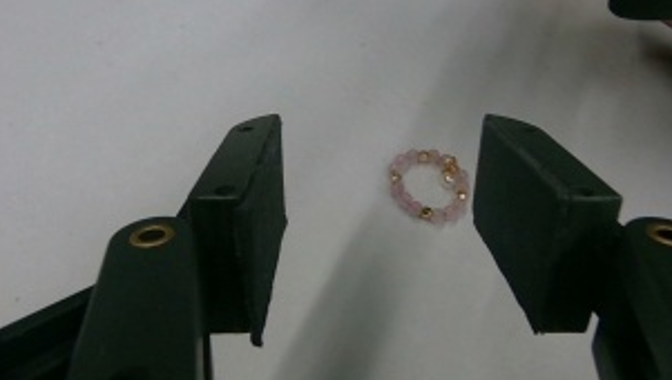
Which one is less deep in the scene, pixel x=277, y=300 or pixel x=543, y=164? pixel x=543, y=164
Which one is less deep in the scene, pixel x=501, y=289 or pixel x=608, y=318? pixel x=608, y=318
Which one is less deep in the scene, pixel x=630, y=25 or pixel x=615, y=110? pixel x=615, y=110
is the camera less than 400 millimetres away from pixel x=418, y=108 yep
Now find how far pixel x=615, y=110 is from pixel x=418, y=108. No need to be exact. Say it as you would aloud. eighty-two millimetres
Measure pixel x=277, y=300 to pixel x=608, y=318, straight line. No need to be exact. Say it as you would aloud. eighty-four millimetres
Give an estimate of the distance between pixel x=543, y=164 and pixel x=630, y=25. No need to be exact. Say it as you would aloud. one hundred ninety-three millimetres
